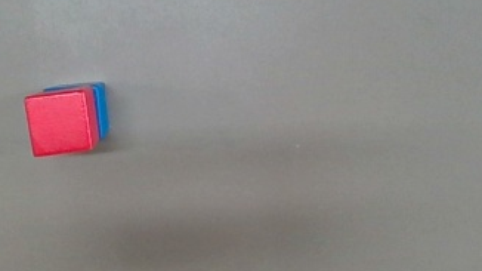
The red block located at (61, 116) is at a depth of 45 centimetres.
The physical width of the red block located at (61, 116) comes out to 5 centimetres.
